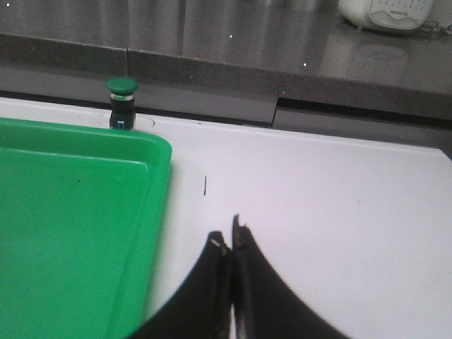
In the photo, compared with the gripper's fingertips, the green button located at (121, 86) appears higher.
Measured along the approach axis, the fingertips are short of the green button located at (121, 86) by 327 millimeters.
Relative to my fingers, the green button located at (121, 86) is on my left.
